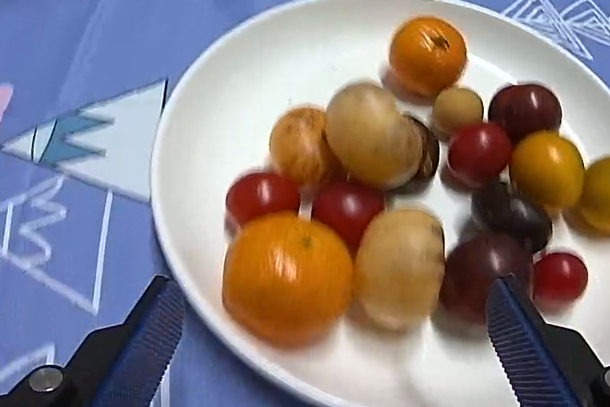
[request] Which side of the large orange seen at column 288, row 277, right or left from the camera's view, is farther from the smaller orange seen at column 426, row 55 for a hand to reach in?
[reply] left
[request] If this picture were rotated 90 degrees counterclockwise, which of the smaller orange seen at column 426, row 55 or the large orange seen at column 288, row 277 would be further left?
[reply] the smaller orange
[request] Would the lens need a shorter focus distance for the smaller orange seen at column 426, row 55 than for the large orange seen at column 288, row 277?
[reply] no
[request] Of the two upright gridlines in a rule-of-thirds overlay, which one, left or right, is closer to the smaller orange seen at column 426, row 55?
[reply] right
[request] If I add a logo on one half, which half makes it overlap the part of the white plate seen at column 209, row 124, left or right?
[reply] left
